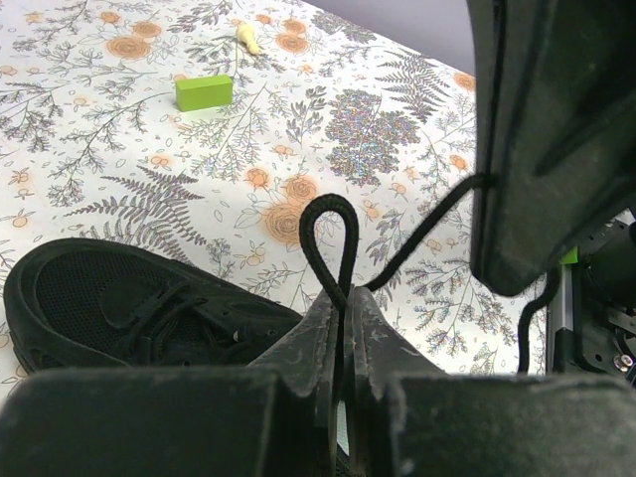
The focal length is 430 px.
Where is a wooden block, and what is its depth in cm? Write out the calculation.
Position in the image: (204, 93)
Opposite edges: (175, 96), (232, 90)
Size in the image = sqrt((232 - 175)^2 + (96 - 90)^2) = 57 px
True size ≈ 5.2 cm
Depth = focal length * true size / size in the image = 430 * 5.2 / 57 = 39.2 cm
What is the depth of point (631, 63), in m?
0.10
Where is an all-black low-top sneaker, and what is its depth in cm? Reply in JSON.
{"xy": [110, 305], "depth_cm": 20.4}
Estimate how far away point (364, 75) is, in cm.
52.0
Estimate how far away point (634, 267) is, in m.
0.35
